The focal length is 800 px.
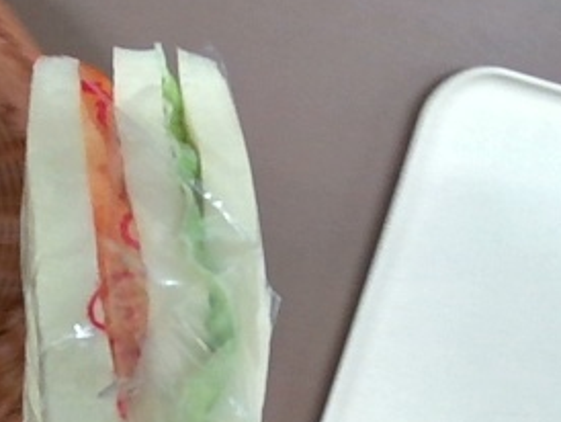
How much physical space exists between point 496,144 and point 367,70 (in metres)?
0.08

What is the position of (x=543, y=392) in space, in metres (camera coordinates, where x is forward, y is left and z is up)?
(0.453, -0.150, -0.104)

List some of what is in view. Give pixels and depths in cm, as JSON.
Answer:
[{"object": "sandwich", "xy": [136, 322], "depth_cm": 15.6}]

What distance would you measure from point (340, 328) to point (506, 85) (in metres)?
0.16

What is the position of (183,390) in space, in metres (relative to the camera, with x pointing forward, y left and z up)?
(0.150, 0.019, -0.034)

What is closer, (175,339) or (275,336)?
(175,339)

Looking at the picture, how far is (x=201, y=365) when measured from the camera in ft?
0.51

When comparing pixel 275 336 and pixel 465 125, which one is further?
pixel 275 336

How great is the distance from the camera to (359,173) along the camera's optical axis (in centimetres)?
42.7

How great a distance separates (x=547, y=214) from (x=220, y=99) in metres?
0.29

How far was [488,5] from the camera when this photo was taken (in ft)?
1.35

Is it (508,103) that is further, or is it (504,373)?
(504,373)

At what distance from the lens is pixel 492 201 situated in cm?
42.8

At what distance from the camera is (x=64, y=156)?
17.8cm

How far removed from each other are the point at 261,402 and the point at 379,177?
11.20 inches

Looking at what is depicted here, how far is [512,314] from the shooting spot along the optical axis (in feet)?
1.45

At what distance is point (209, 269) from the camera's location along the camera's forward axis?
0.545 feet

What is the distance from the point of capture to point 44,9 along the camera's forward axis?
403 millimetres
